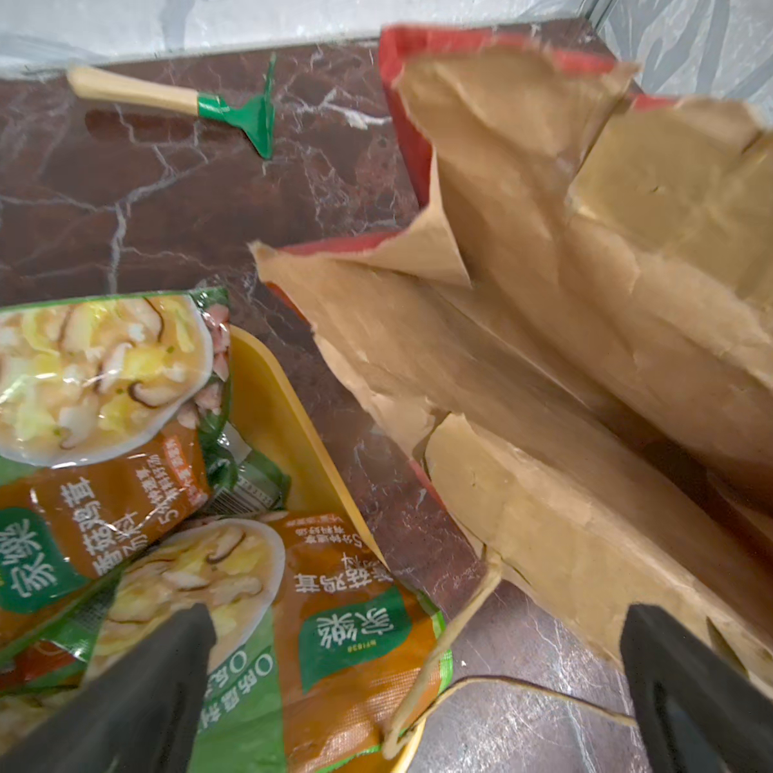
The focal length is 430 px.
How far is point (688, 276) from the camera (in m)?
0.129
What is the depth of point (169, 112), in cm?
36.8
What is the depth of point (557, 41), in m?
0.586
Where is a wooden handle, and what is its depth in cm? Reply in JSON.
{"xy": [98, 84], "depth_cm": 33.2}
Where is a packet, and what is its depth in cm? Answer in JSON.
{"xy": [3, 436], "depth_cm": 16.9}
